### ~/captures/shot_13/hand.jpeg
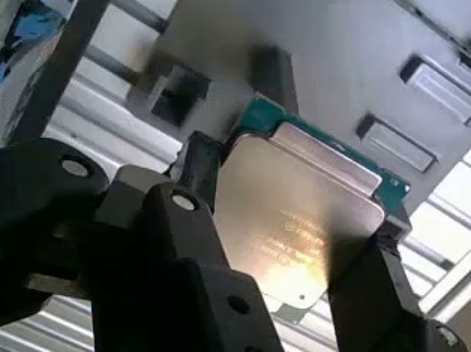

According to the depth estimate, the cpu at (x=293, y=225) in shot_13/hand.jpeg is 0.139 m from the camera.
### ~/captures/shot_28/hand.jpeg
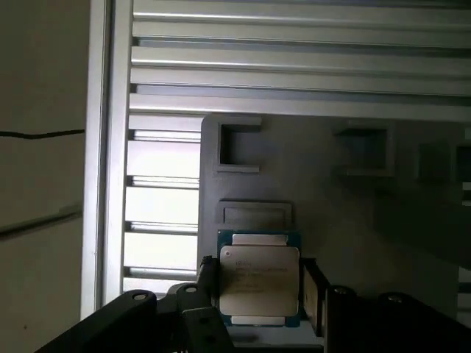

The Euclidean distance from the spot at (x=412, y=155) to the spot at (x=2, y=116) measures 1.339 m.
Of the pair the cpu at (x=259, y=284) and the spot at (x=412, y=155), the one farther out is the spot at (x=412, y=155).
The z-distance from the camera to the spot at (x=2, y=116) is 1.076 m.
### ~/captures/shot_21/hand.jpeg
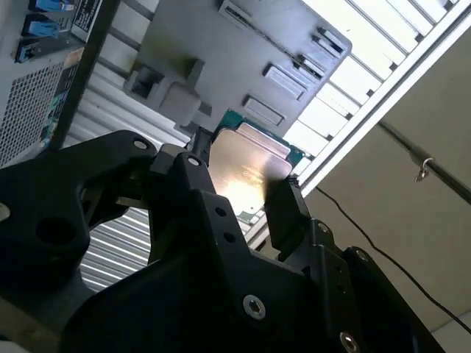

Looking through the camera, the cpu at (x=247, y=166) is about 0.143 m away.
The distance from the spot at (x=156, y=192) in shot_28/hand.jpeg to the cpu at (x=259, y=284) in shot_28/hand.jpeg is 0.133 m.
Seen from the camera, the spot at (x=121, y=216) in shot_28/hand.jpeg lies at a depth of 0.251 m.
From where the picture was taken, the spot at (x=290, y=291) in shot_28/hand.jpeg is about 0.154 m away.
